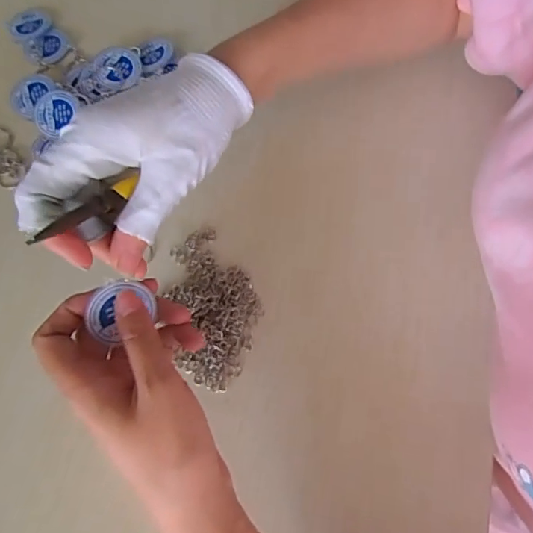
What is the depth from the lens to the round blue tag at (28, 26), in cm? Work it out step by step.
Edges: (11, 34), (50, 15)
Actual size across the view ≈ 3.8 cm
Apparent size = √((50 - 11)² + (34 - 15)²) = 43 px
Focal length ≈ 470 px
Distance from the camera = focal length × actual size / apparent size = 470 × 3.8 / 43 = 41.5 cm
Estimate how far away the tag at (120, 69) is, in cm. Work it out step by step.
Edges: (94, 69), (142, 69)
Actual size across the view ≈ 3.9 cm
Apparent size = 142 - 94 = 48 px
Distance from the camera = focal length × actual size / apparent size = 470 × 3.9 / 48 = 38.2 cm
